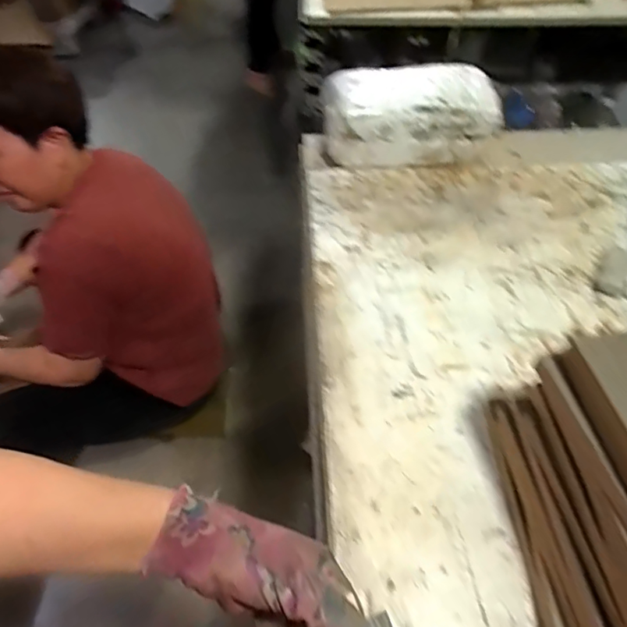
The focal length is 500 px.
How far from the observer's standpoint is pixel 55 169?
0.856 meters

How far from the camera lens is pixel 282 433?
1.603 meters

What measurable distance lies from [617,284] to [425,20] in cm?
83.0

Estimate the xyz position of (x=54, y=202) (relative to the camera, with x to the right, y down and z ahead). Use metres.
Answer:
(-0.466, -0.200, 0.891)

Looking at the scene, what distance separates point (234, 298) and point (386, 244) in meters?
1.222

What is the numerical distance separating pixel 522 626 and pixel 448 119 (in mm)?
604

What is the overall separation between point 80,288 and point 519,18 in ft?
3.618

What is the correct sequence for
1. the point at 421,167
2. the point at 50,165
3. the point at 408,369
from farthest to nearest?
the point at 50,165
the point at 421,167
the point at 408,369

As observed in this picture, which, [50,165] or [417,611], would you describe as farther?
[50,165]

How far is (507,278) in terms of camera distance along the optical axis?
2.062 feet

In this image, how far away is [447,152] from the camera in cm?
74.6

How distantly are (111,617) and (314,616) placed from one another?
1.149 metres

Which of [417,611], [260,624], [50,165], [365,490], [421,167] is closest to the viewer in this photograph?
[260,624]

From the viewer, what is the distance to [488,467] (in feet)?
1.597

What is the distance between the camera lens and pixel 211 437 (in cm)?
139.5

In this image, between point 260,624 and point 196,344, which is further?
point 196,344

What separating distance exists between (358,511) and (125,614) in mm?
1015

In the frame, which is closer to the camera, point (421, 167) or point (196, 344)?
point (421, 167)

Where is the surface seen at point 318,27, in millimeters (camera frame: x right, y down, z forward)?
(12, -678, 1177)

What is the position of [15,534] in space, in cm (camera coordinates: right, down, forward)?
(-17.6, 13.0, 29.1)

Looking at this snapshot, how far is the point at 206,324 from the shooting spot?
1040 mm

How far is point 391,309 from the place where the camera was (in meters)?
0.595

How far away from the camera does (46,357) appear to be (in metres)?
1.026
